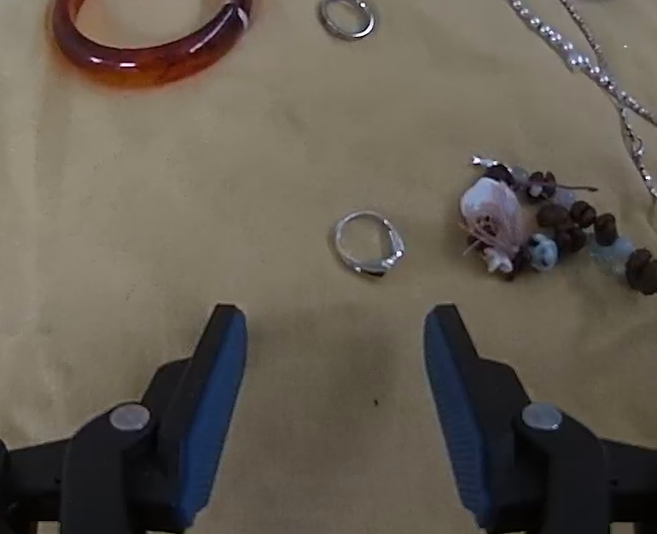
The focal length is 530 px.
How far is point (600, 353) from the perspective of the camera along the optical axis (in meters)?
0.154

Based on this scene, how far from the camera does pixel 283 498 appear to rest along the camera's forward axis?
0.409 ft

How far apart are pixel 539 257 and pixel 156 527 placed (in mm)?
133

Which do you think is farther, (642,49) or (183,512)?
(642,49)

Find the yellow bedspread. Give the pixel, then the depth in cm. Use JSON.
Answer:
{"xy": [259, 136], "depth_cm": 15.8}

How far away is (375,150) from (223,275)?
0.206 ft

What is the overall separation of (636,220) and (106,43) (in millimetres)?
204

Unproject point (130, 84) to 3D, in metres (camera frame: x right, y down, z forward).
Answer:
(-0.065, -0.058, 0.155)

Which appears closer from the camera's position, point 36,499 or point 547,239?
point 36,499

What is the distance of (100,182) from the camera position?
5.61 inches

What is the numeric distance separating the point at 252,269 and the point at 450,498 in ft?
0.275

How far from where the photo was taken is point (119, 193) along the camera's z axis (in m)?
0.143

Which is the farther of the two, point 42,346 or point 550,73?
point 550,73

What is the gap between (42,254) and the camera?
132 mm

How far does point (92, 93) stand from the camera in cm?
15.1

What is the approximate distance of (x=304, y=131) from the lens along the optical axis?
0.161 metres

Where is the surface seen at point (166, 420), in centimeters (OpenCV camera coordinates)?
(-2.7, 2.6, 8.2)

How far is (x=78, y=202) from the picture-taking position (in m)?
0.139
